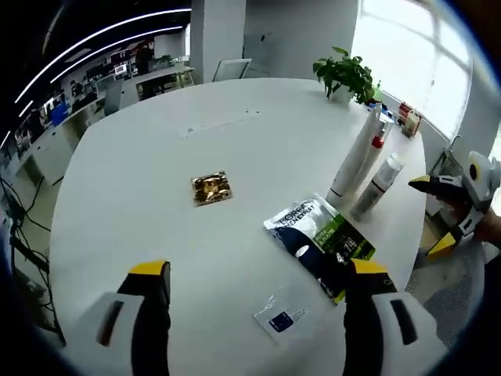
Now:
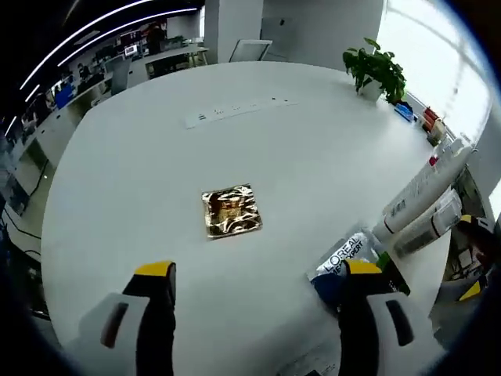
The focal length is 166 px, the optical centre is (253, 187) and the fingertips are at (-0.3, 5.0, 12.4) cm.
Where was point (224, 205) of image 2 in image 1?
[206, 184]
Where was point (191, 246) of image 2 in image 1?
[182, 212]
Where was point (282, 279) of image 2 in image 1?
[247, 229]
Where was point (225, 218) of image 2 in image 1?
[206, 192]
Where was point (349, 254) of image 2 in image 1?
[301, 213]
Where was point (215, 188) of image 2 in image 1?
[200, 175]
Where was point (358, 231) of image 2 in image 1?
[310, 198]
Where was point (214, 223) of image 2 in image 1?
[198, 196]
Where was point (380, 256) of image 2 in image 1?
[334, 217]
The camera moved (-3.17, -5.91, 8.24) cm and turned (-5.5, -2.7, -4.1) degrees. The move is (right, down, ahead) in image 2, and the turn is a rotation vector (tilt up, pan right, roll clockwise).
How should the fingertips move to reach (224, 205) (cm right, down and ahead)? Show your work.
In image 1: (206, 184)
Lens distortion: small
With the camera's turn undone = (206, 184) rotated by (5.5, 2.7, 4.1) degrees = (215, 165)
Shift in y = 165 − 205 = -40 px
Pixels from centre = 165 − 187 = -22 px
Depth = (focal length × move down − pixels from centre × move ahead) / shift = (166 × (-5.91) − (-22) × 8.24) / (-40) = (-981.06 − (-181.28)) / (-40) = -799.78 / (-40) = 20.0 cm
Right of the camera = (x − centre x) × depth / focal length = (224 − 253) × 20.0 / 166 = -3.5 cm
Down from the camera = (y − centre y) × depth / focal length = (205 − 187) × 20.0 / 166 = 2.2 cm
Offset = (right, down, depth) − fingertips = (-3.5, 2.2, 20.0) − (-0.3, 5.0, 12.4) = (-3.2, -2.8, 7.6) cm
Between the fingers? no
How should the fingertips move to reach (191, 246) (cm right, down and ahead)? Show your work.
In image 1: (182, 212)
Lens distortion: too large to triangulate
Depth by eye ≈ 16.6 cm
Right of the camera ≈ -6.9 cm
Down from the camera ≈ 6.5 cm
Offset = (right, down, depth) − fingertips = (-6.9, 6.5, 16.6) − (-0.3, 5.0, 12.4) = (-6.6, 1.5, 4.2) cm
Between the fingers? no
